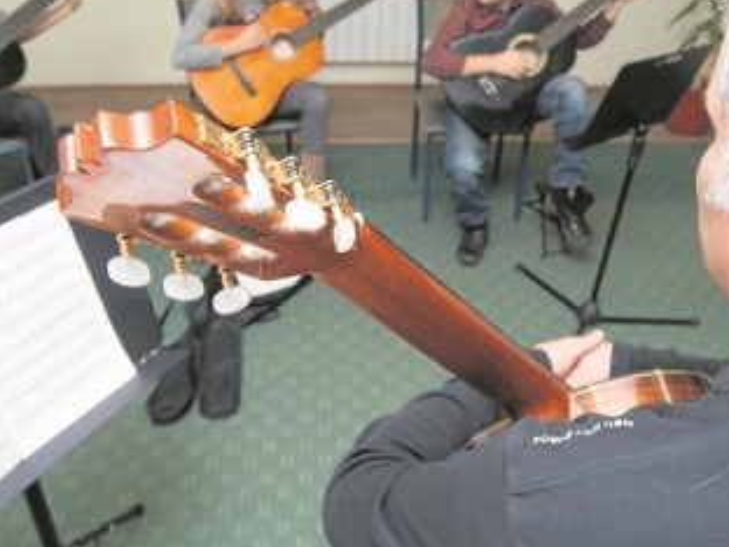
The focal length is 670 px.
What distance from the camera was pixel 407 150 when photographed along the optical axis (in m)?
3.63

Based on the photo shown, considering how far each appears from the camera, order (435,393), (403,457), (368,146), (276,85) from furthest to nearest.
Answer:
1. (368,146)
2. (276,85)
3. (435,393)
4. (403,457)

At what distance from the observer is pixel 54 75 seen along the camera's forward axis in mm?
4293

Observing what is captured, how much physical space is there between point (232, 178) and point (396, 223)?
2471 mm

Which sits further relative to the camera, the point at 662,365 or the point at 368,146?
the point at 368,146

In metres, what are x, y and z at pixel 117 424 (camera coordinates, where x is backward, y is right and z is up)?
(-2.06, -0.73, -0.44)

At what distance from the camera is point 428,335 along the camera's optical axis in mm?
935

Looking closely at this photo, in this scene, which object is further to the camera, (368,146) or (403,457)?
(368,146)

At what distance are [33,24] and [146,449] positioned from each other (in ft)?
5.74

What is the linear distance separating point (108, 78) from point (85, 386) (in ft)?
12.0

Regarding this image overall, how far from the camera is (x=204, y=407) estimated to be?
2.09m

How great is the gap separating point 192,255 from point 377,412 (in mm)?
1522

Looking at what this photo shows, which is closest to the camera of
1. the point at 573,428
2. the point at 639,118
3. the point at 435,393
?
the point at 573,428

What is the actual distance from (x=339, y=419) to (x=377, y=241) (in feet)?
4.54

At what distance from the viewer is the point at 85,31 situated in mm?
4149

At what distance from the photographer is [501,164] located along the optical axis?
350 cm

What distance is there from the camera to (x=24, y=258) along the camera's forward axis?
1.03m

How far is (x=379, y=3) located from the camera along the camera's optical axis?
4.09 meters

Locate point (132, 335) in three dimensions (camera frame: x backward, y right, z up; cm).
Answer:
(-124, -41, -11)

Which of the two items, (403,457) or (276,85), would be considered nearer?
(403,457)

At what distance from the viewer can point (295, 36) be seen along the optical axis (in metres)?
2.79

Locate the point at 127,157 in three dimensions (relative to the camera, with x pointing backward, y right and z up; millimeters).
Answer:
(-527, -182, 90)

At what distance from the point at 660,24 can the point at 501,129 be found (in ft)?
7.66
